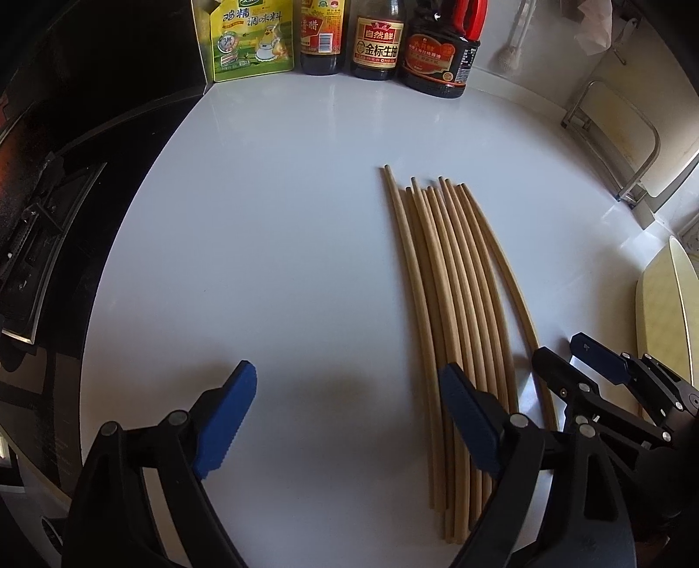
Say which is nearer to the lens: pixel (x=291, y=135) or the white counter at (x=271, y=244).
white counter at (x=271, y=244)

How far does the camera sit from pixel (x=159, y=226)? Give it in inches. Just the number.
6.5

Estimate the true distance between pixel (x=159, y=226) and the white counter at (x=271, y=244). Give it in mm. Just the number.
99

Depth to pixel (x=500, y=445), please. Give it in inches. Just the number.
2.5

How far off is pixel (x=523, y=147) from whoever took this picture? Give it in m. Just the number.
0.256

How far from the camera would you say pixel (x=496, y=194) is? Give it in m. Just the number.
0.204

